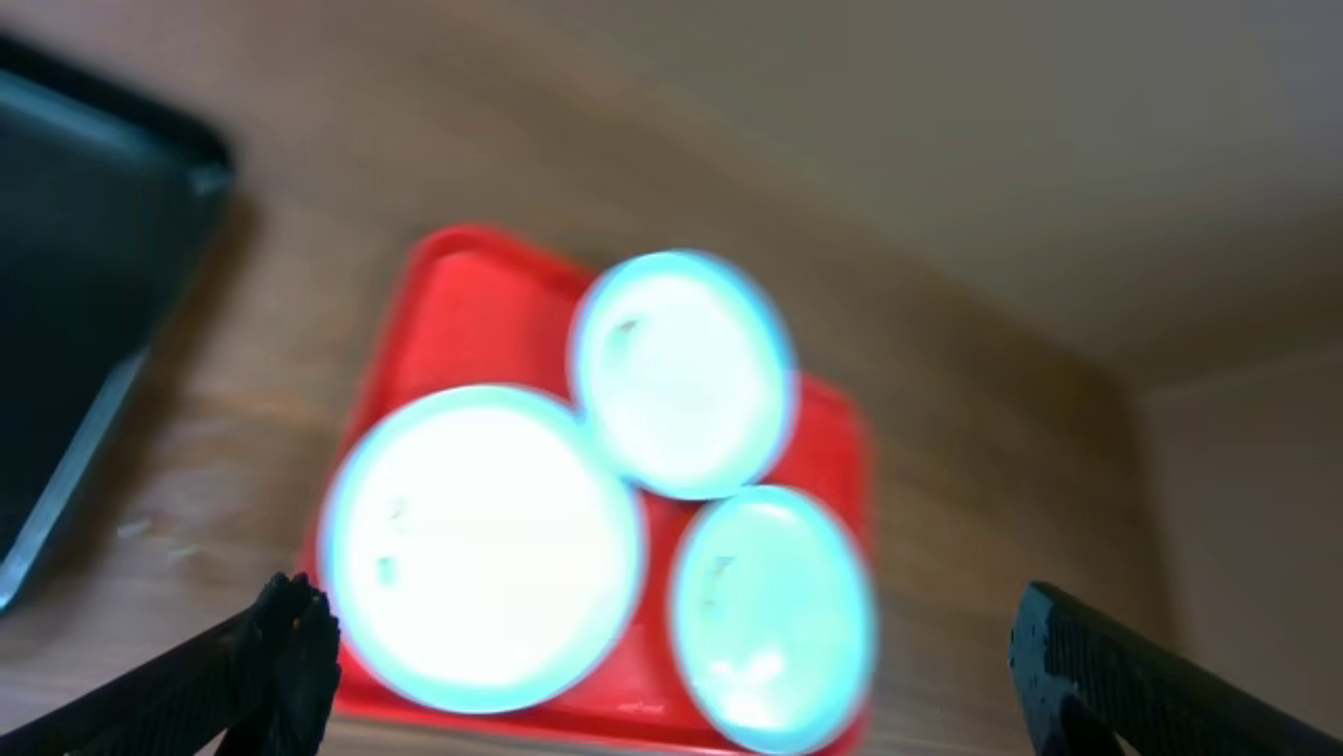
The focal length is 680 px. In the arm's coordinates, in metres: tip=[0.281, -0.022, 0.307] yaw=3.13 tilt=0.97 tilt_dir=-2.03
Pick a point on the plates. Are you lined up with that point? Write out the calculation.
Plates: at (487, 549)
Where the gripper would land, going straight down: (332, 643)
Gap right in the picture ≈ 0.075 m
Gap up in the picture ≈ 0.054 m
Picture right, in the arm's axes = (cos(yaw), sin(yaw)) = (cos(3.13), sin(3.13)) = (-1.000, 0.012)
Picture up, in the arm's axes = (-sin(yaw), cos(yaw)) = (-0.012, -1.000)
Move = gap right × picture right + gap up × picture up = 0.075 × (-1.000, 0.012) + 0.054 × (-0.012, -1.000) = (-0.076, -0.053) m
Target = tip + move = (0.281, -0.022) + (-0.076, -0.053) = (0.205, -0.075) m
Length of the move = √((-0.076)² + (-0.053)²) = 0.093 m
Lined up (within 0.02 m)? 0.093 ≥ 0.02, so no
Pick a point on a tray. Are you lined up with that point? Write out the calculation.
Tray: at (454, 274)
Where the gripper would land, going straight down: (332, 643)
Gap right in the picture ≈ 0.034 m
Gap up in the picture ≈ 0.226 m
Picture right, in the arm's axes = (cos(yaw), sin(yaw)) = (cos(3.13), sin(3.13)) = (-1.000, 0.012)
Picture up, in the arm's axes = (-sin(yaw), cos(yaw)) = (-0.012, -1.000)
Move = gap right × picture right + gap up × picture up = 0.034 × (-1.000, 0.012) + 0.226 × (-0.012, -1.000) = (-0.037, -0.226) m
Target = tip + move = (0.281, -0.022) + (-0.037, -0.226) = (0.244, -0.248) m
Length of the move = √((-0.037)² + (-0.226)²) = 0.229 m
Lined up (within 0.02 m)? 0.229 ≥ 0.02, so no
